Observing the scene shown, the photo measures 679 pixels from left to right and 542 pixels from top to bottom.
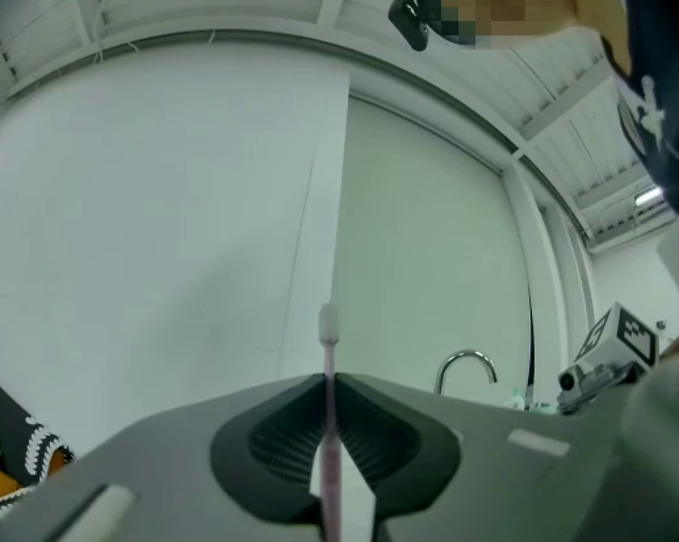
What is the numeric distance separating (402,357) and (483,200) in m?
1.283

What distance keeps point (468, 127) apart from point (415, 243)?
1.244 meters

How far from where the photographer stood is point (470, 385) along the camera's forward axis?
0.730m

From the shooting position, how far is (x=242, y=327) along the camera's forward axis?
0.372 m

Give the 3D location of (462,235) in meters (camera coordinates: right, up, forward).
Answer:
(0.666, 0.196, 0.974)

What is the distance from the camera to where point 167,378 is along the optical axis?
28.9 centimetres

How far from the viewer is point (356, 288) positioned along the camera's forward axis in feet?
2.156

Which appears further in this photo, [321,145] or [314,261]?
[321,145]

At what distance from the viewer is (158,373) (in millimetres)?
285

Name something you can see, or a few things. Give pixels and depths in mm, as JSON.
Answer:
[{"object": "upright toothbrush", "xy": [327, 340], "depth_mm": 115}]

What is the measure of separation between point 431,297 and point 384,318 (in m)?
0.251

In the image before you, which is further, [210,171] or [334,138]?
[334,138]

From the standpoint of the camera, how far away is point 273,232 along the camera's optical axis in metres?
0.456

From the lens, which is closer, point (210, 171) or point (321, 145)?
point (210, 171)

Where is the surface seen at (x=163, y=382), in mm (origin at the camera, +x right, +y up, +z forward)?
(-357, -224, 283)

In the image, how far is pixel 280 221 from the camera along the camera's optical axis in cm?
47.1

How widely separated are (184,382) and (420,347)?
725mm

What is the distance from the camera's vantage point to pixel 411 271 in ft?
2.509
